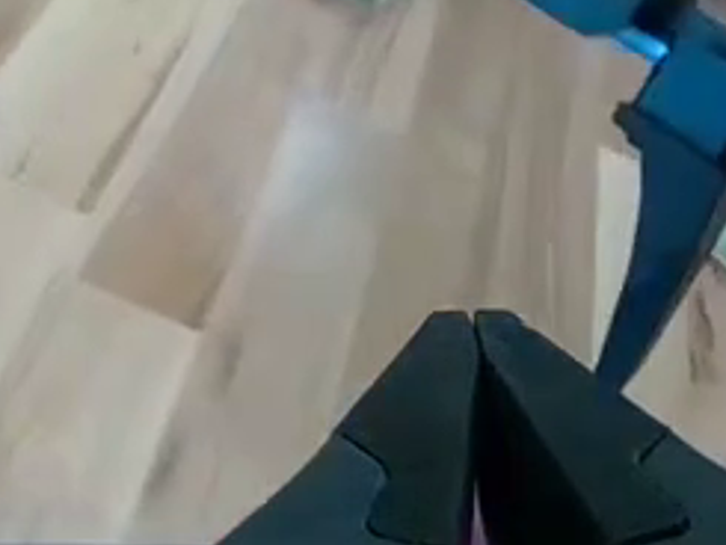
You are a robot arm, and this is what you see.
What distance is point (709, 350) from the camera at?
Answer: About 14.7 inches.
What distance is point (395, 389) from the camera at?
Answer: About 3.3 inches.
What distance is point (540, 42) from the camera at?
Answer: About 17.5 inches.
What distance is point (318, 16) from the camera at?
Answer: About 15.0 inches.
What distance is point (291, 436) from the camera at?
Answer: About 10.8 inches.
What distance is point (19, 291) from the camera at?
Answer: About 10.3 inches.
